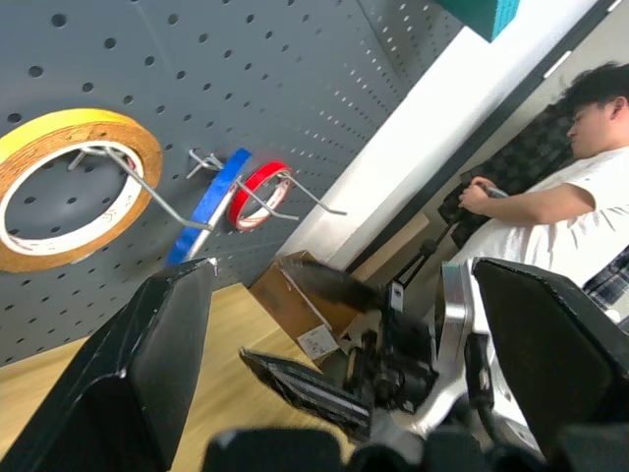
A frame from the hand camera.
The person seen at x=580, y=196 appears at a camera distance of 95.1 cm.
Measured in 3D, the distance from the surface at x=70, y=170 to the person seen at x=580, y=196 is 109.0 cm.
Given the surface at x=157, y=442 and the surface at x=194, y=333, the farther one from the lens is the surface at x=194, y=333.
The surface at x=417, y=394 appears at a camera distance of 20.0 cm.
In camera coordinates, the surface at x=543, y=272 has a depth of 8.5 cm.
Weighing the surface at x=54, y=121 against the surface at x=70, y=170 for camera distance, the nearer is the surface at x=54, y=121.
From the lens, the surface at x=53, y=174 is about 19.8 cm away.
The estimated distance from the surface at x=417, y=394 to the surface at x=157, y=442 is 16.2 cm.
